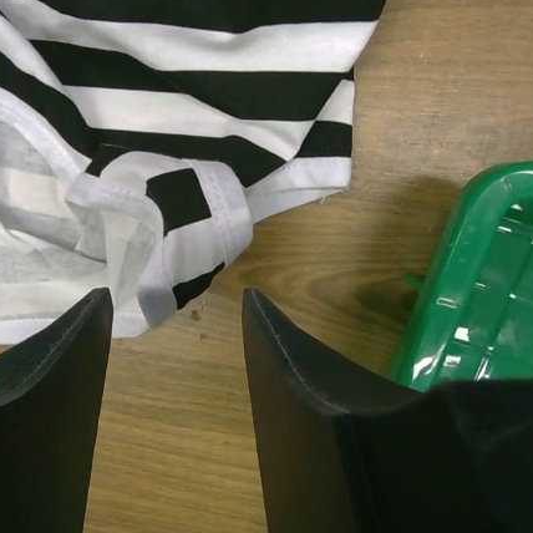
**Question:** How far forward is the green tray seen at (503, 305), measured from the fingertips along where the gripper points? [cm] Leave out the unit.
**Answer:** 2.7

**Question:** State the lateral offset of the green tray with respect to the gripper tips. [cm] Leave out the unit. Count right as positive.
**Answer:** 13.7

